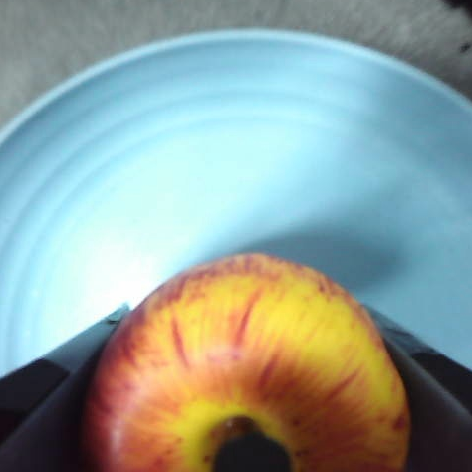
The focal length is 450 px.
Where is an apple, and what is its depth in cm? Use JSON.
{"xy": [249, 343], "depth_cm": 7.7}
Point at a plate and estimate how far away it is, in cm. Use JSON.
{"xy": [309, 148], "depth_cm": 14.2}
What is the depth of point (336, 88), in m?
0.13
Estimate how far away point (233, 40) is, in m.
0.12
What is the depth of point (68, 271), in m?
0.15
